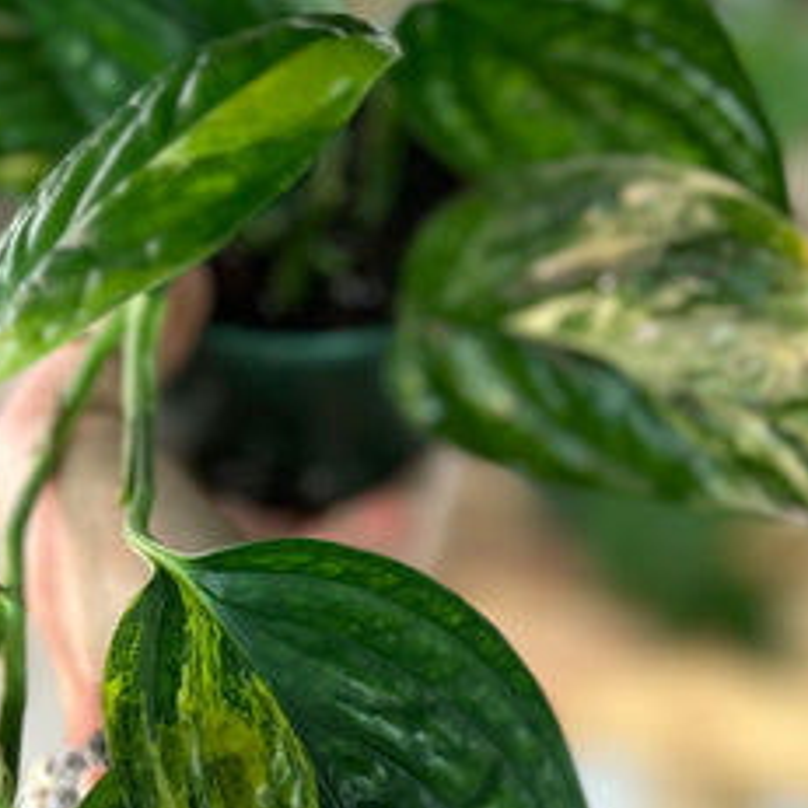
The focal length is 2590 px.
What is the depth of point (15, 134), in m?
0.69
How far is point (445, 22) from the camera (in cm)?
69.7
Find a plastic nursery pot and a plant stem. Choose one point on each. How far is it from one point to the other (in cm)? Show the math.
Plastic nursery pot: at (288, 414), depth ≈ 82.9 cm
Plant stem: at (15, 557), depth ≈ 60.1 cm
Offset in the image plane ≈ 8.5 cm
Depth offset = 82.9 - 60.1 = 22.8 cm
Straight-line distance = √(offset in the image plane² + depth offset²) = √(8.5² + 22.8²) = 24.3 cm
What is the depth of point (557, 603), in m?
1.21
